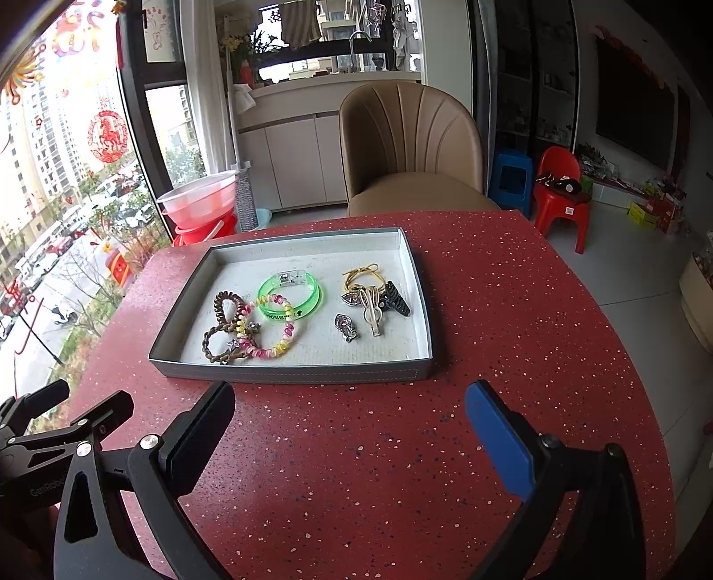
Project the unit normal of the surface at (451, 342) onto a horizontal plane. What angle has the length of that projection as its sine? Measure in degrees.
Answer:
0
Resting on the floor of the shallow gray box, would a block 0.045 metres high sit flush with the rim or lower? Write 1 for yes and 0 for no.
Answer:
0
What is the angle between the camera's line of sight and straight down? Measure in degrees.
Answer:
48
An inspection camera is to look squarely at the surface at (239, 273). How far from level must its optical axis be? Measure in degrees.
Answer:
89
